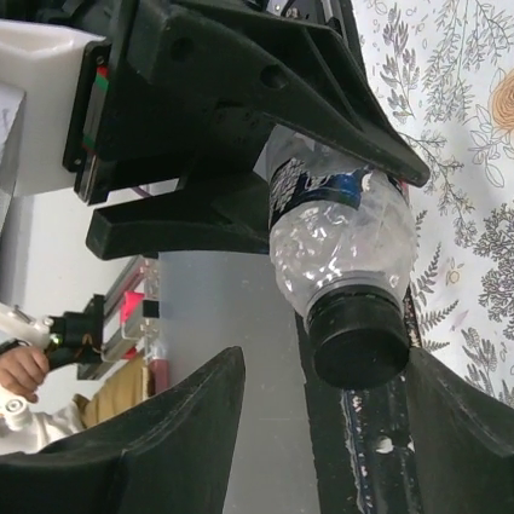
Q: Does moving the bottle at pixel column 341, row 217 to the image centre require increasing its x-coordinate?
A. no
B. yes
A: A
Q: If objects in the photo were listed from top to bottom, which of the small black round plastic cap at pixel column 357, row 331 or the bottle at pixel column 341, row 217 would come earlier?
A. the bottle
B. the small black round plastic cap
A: A
